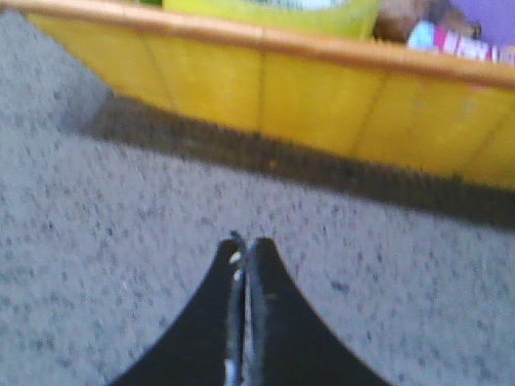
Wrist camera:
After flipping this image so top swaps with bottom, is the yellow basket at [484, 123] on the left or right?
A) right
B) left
A
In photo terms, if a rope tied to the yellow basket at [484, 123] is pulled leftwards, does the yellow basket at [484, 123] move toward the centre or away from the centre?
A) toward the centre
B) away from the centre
A
